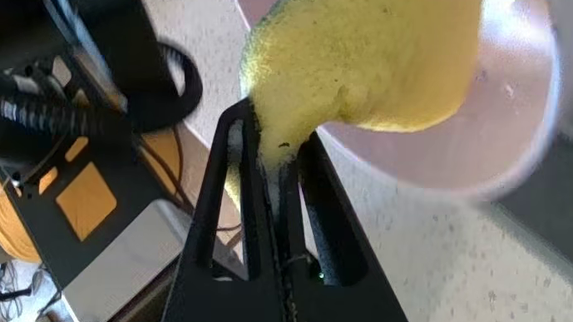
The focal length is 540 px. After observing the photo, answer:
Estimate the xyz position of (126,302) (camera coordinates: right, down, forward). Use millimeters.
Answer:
(-138, 122, 453)

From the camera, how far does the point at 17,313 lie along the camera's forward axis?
1.870m

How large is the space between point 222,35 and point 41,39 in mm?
236

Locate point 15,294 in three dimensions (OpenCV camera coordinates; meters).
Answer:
(-0.979, 0.482, 1.838)

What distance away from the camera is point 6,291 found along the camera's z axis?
1.845 metres

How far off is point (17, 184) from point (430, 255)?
15.42 inches

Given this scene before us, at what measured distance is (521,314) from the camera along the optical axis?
30.1cm

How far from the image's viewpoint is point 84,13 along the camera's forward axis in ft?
0.381

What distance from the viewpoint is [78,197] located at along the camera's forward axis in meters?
0.493

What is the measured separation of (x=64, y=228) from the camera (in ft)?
1.608

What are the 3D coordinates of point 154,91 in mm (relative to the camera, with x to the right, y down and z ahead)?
(-35, -19, 139)

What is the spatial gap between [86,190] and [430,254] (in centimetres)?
32.0

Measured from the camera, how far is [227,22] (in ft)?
1.216

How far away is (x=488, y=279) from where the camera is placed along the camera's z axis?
30.7cm

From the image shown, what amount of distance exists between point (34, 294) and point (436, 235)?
1875mm

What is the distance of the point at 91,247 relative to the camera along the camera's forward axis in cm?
47.5

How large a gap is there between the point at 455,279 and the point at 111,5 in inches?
10.22

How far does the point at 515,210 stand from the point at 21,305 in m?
1.953
